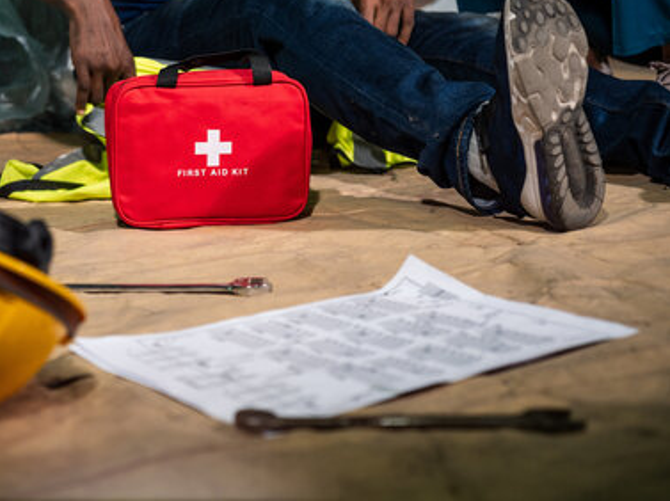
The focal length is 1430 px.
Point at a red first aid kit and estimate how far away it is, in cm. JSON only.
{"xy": [208, 144], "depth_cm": 166.0}
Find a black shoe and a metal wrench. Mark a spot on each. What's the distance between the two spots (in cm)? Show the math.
Black shoe: at (542, 114), depth ≈ 145.1 cm
Metal wrench: at (416, 420), depth ≈ 105.2 cm
Offset across the image ≈ 31.0 cm
Depth offset = 145.1 - 105.2 = 39.9 cm
Total distance = √(offset across the image² + depth offset²) = √(31.0² + 39.9²) = 50.5 cm
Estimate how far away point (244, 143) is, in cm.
166.8
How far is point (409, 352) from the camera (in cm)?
117.6
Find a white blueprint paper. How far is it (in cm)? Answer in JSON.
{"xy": [345, 347], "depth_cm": 119.0}
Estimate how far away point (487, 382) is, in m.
1.128
